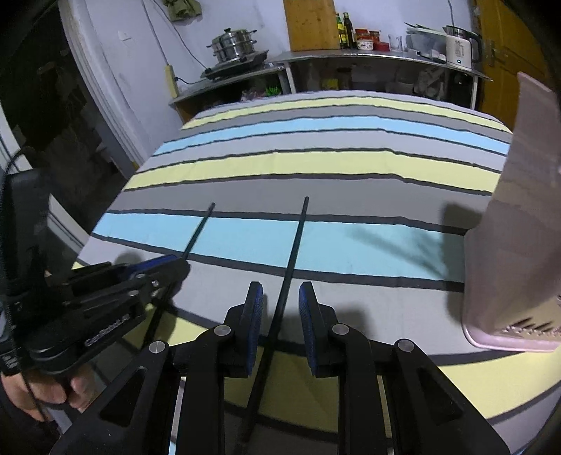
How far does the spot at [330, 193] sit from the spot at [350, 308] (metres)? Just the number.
0.105
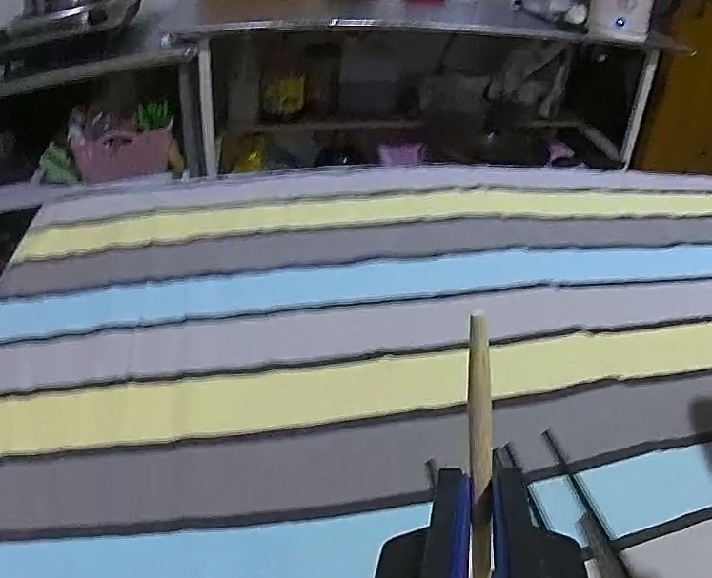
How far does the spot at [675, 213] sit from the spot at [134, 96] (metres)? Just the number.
1.042
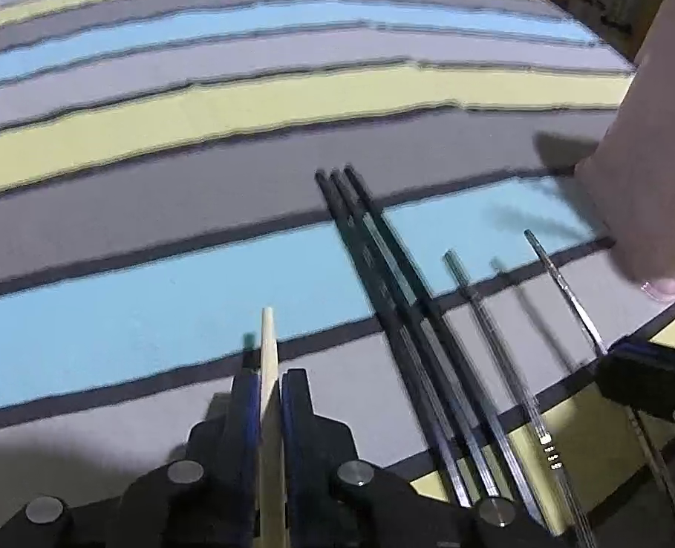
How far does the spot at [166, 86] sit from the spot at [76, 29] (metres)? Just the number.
0.115
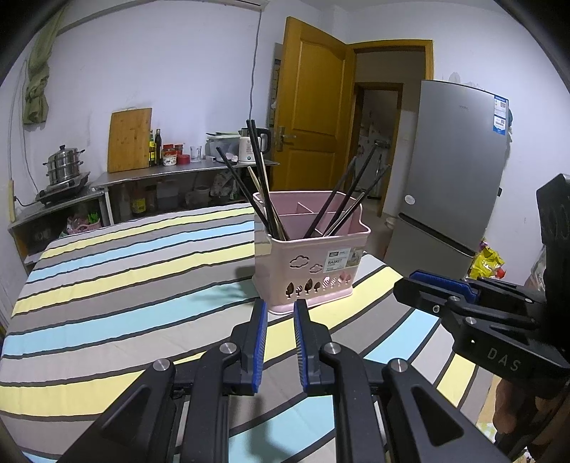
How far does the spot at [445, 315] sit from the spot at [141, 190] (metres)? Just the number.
1.628
